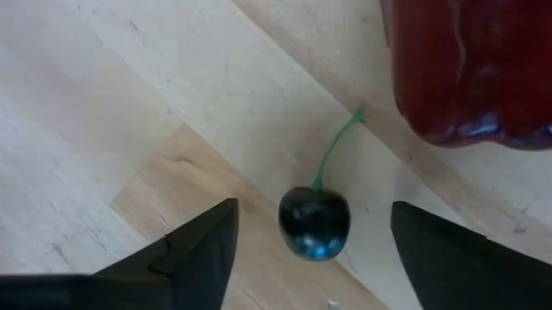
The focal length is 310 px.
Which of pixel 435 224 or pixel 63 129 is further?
pixel 63 129

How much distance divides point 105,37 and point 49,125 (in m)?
0.04

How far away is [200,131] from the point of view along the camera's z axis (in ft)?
0.37

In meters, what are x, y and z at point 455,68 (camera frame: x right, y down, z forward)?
(0.038, -0.018, 0.063)

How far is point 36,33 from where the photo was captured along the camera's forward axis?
0.11 meters

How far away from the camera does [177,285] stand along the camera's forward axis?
62 millimetres

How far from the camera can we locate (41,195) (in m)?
0.12

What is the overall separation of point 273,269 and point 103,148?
0.256ft

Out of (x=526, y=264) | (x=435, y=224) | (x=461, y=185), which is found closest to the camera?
(x=526, y=264)

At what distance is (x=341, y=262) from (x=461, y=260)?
0.05 m

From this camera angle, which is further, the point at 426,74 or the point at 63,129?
the point at 63,129

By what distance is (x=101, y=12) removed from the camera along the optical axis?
112 millimetres

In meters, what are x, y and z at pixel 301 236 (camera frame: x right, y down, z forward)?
(0.008, 0.025, 0.094)

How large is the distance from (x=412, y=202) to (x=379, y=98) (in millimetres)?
40

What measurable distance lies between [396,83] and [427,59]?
11 millimetres

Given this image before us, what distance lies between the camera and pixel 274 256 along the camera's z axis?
0.11 m

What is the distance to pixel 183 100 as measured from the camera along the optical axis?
113 mm

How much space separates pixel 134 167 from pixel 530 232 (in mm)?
150

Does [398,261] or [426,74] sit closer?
[426,74]

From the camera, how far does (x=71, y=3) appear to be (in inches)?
4.44

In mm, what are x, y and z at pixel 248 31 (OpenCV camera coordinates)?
(-10, -44, 110)

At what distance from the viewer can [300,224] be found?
0.09 metres

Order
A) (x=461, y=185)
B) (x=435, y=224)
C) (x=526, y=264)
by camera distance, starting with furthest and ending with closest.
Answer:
(x=461, y=185)
(x=435, y=224)
(x=526, y=264)
